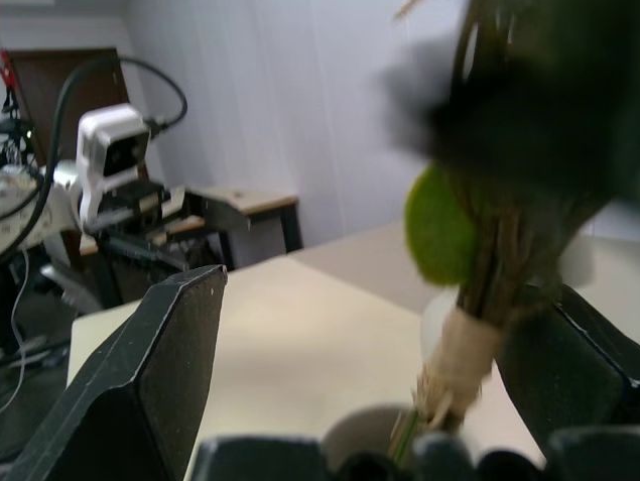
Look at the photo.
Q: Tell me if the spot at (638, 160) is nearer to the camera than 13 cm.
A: Yes
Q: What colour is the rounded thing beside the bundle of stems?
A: It is green.
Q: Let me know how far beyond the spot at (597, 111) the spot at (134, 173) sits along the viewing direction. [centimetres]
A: ~25.1 cm
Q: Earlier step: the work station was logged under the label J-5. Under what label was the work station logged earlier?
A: The work station was logged under the label J-5.
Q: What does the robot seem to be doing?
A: It seems to be handling a bound bundle of plant stems with its gripper.
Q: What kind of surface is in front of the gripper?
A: A pale tabletop
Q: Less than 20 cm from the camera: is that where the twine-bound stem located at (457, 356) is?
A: Yes
